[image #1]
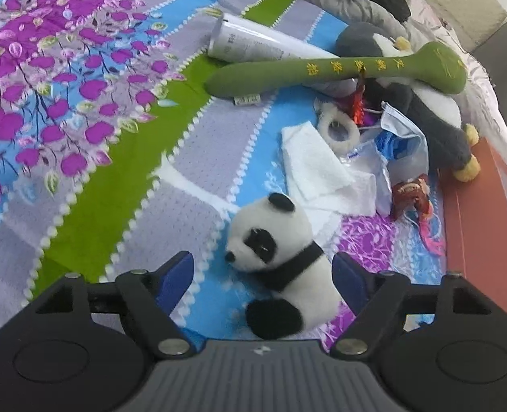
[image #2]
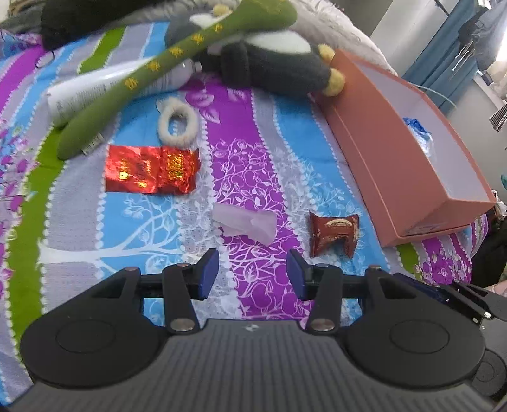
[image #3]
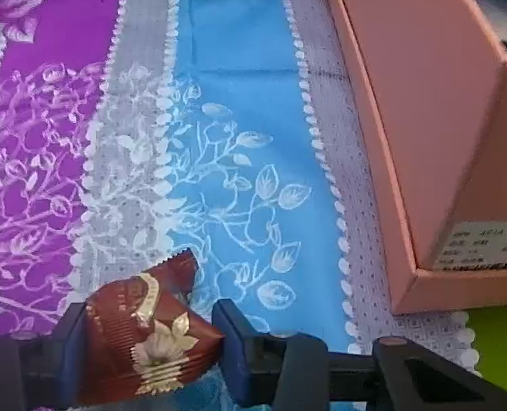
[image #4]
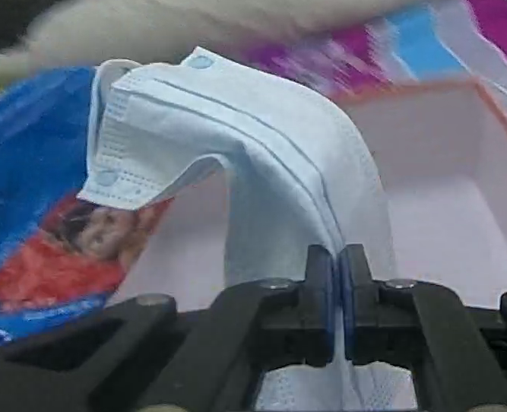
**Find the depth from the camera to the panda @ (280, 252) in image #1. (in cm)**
19.7

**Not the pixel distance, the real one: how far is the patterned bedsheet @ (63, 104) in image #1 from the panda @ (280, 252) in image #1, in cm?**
21.3

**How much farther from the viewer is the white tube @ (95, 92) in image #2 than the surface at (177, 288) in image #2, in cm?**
15.0

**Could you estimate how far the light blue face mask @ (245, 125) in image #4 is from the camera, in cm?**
15.6

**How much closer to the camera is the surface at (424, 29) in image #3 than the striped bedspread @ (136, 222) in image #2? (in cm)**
5.7

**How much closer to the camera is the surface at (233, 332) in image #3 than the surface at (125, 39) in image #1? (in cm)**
15.7

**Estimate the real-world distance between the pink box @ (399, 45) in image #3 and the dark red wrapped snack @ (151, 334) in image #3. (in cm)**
13.6

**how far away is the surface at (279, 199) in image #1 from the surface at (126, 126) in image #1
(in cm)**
13.8

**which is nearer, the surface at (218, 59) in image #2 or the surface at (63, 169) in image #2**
surface at (63, 169) in image #2

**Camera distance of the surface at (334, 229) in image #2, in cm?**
24.0

